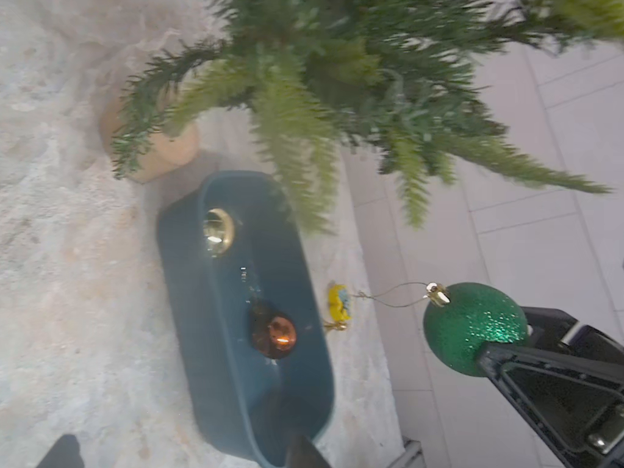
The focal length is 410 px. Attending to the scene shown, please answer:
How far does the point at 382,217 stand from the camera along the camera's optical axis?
2.825ft

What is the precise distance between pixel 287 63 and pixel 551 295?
0.670 m

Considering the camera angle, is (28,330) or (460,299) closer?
(28,330)

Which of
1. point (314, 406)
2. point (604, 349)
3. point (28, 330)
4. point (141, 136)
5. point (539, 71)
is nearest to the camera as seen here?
point (28, 330)

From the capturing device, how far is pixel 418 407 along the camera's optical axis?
0.824 meters

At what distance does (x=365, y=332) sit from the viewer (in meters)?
0.731

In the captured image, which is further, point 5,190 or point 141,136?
point 141,136

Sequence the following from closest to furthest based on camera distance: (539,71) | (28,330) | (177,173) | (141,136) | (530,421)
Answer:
1. (28,330)
2. (141,136)
3. (530,421)
4. (177,173)
5. (539,71)

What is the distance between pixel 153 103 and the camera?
285mm

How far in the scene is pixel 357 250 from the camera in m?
0.784

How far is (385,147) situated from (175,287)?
0.674ft

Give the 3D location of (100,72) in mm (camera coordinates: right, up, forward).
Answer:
(-188, 137, 327)

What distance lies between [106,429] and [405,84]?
0.934 feet

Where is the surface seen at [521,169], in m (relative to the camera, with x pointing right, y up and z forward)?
(0.103, 0.033, 0.256)

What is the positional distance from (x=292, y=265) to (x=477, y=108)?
0.258 meters

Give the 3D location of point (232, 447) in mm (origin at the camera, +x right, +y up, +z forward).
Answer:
(-67, -164, 338)

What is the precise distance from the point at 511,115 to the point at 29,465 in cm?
80.3

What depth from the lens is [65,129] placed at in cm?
28.3

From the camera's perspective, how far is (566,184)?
256 millimetres

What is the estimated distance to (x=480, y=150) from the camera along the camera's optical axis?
0.258m

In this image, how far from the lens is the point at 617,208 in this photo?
2.394 feet

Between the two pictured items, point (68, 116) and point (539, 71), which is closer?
point (68, 116)

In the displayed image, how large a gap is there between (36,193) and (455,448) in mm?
774
